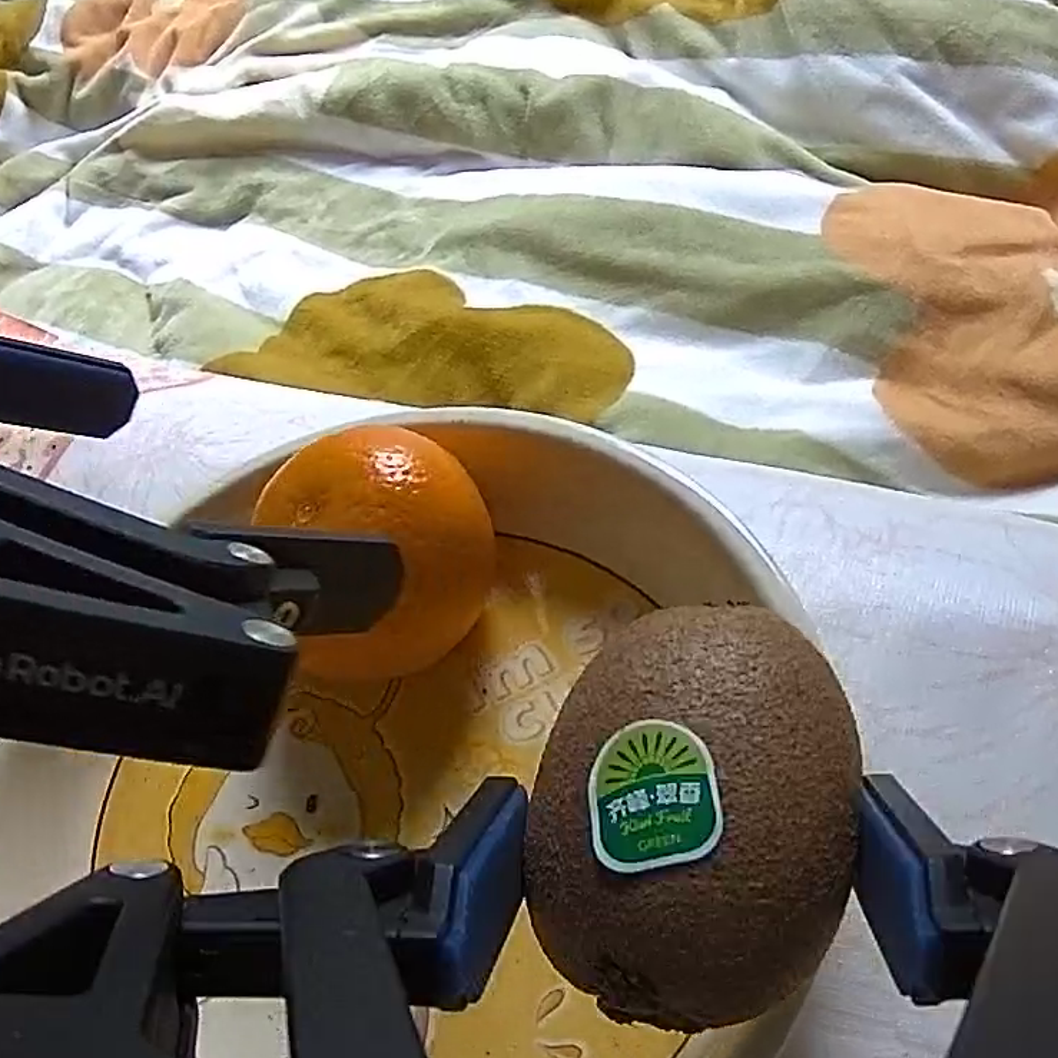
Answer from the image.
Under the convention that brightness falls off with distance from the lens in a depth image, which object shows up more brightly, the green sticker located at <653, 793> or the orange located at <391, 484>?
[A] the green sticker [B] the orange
A
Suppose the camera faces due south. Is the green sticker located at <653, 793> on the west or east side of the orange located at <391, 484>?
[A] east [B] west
B
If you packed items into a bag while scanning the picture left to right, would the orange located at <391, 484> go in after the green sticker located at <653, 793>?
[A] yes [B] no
B
